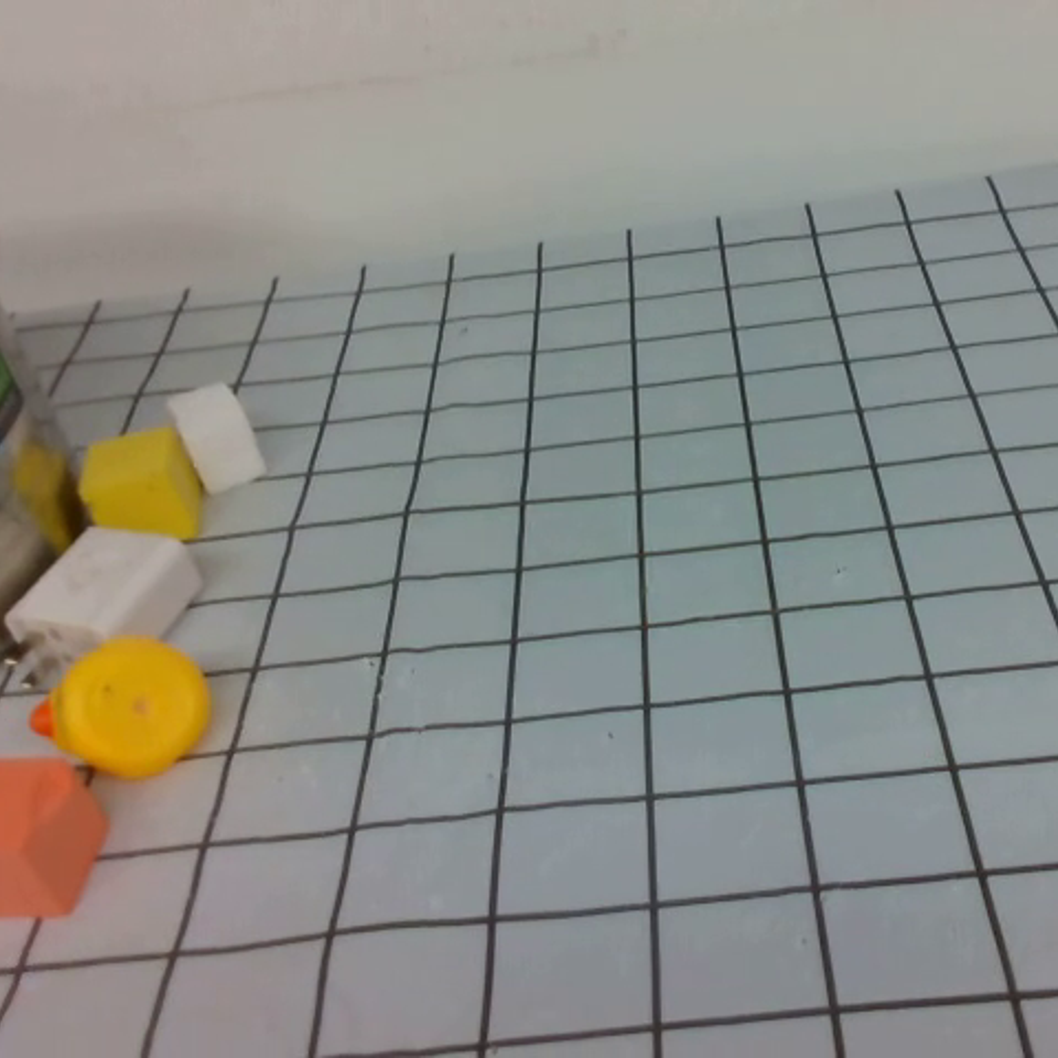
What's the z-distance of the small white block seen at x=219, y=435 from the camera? 57.2 cm.
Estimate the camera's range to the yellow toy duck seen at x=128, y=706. 44.9 cm.
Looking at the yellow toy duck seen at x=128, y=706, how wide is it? 4.7 cm.
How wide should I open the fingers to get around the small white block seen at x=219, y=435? 2.8 cm.
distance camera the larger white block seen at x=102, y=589 49.8 cm.
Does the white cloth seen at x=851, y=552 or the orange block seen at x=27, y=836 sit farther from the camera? The white cloth.
